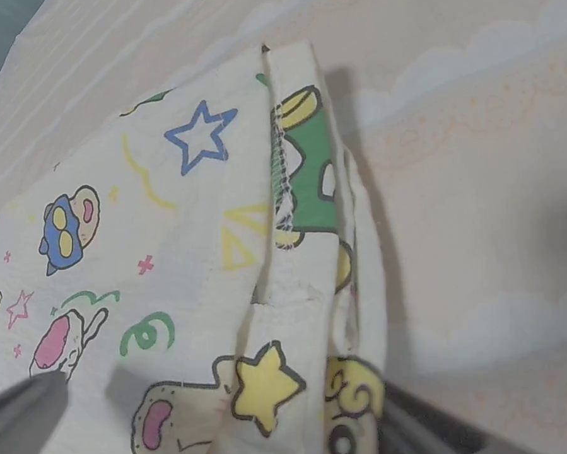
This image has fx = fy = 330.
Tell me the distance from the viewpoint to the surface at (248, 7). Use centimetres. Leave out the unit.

16

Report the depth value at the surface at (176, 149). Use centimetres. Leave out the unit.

11

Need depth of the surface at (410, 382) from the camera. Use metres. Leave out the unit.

0.08

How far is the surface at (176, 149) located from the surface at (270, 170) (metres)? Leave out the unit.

0.04

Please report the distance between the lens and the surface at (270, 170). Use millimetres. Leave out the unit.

93

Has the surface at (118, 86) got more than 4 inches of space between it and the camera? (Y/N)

Y

